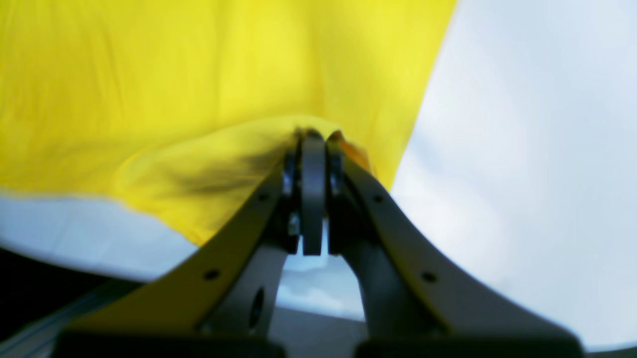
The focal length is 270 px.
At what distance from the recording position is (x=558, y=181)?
0.170m

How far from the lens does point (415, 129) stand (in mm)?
182

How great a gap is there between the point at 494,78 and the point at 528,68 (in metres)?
0.018

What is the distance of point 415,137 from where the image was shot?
18.3cm

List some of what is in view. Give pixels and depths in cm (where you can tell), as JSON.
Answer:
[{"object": "shirt", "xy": [198, 74]}, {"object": "bench", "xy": [521, 149], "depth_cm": 17.1}]

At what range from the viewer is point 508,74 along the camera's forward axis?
0.535 feet

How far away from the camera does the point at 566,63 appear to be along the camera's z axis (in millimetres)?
155

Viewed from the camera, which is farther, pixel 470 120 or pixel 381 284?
pixel 470 120

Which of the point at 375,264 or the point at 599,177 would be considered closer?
the point at 375,264

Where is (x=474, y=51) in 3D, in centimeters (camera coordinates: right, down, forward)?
(9.4, -7.8, 16.4)

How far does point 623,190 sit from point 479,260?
0.093m

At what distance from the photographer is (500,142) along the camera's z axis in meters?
0.173

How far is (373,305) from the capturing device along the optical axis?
7.8cm

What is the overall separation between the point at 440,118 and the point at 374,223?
0.132 metres

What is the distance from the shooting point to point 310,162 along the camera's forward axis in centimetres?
9.6

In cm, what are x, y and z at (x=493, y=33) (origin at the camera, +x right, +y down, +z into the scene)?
(10.3, -8.6, 16.0)

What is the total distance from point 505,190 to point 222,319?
19.0 cm
